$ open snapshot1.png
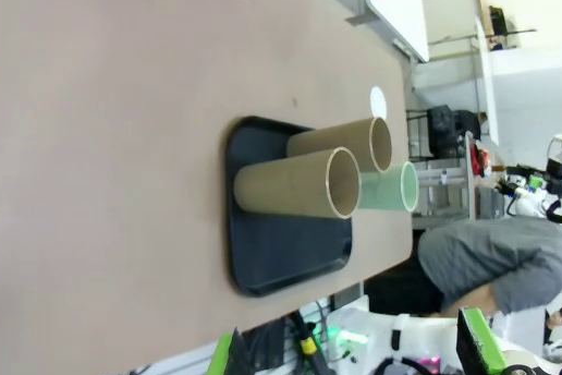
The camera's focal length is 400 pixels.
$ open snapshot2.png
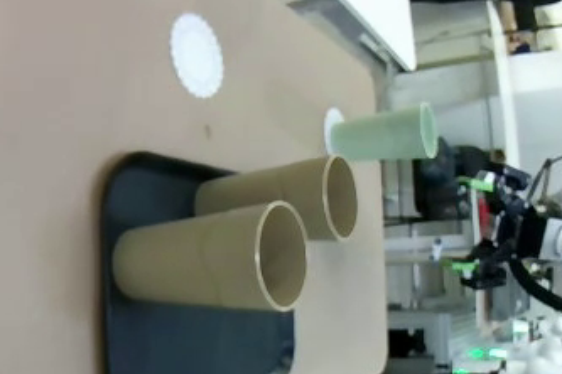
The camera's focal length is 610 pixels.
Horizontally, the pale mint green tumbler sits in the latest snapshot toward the right.
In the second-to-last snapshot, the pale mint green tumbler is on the right.
